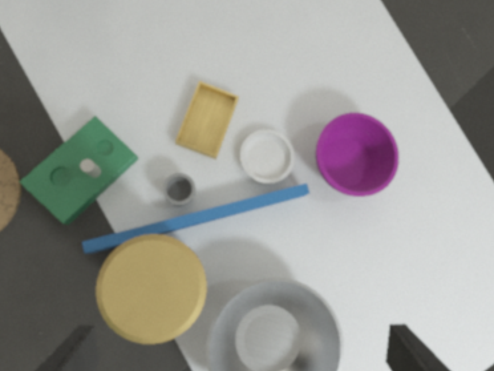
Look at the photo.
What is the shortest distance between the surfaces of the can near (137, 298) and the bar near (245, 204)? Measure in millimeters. 8mm
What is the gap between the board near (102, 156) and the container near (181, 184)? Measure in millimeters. 37mm
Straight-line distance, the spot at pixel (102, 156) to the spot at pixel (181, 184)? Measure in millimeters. 76mm
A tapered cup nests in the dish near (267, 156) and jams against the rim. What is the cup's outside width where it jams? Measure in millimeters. 48mm
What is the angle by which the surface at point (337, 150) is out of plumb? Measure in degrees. 90°
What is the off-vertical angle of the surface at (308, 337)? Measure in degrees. 49°
